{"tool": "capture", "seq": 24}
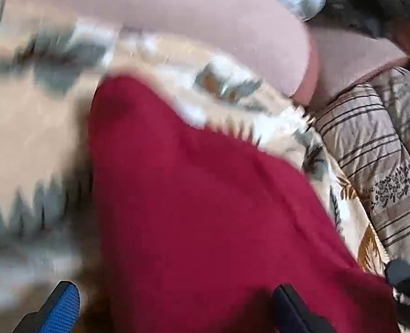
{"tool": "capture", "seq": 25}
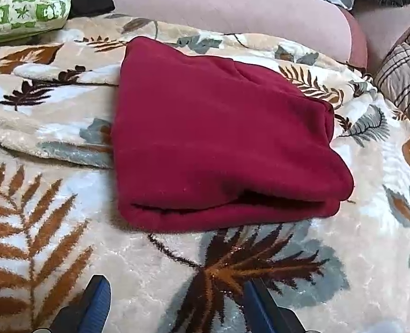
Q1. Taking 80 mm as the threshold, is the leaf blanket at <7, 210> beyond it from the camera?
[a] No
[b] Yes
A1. [b]

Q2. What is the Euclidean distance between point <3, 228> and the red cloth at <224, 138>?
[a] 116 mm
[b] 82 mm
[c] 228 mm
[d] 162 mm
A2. [d]

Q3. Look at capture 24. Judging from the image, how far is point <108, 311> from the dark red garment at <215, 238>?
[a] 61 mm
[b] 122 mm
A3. [a]

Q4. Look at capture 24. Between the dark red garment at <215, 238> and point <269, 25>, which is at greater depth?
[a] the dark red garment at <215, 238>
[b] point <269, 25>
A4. [b]

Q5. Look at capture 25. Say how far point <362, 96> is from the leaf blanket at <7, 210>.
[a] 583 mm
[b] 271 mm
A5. [a]

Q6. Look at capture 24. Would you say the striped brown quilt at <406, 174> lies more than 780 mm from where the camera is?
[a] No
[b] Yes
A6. [a]

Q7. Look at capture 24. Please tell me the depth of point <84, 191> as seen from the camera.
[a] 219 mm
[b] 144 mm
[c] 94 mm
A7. [b]

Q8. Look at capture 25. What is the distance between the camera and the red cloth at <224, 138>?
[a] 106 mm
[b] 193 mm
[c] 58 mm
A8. [b]

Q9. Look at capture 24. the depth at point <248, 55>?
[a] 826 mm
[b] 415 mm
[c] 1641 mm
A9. [b]

